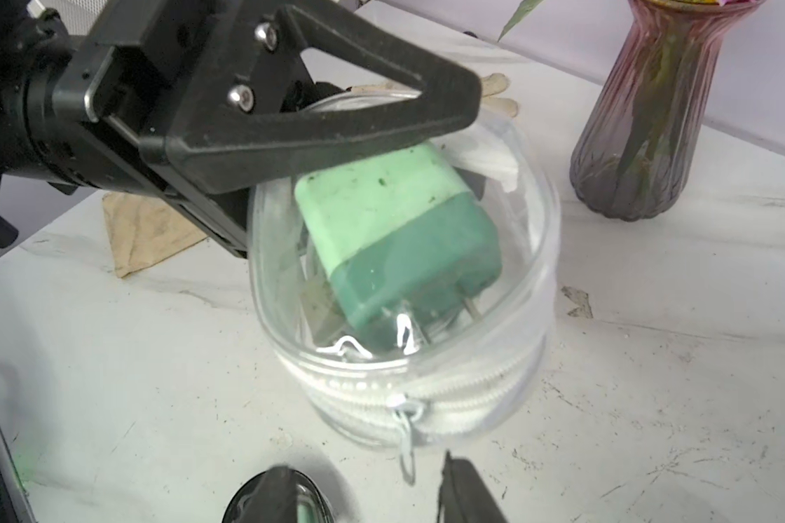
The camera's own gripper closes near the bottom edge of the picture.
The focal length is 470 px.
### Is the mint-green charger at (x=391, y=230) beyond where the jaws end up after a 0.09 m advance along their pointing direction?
no

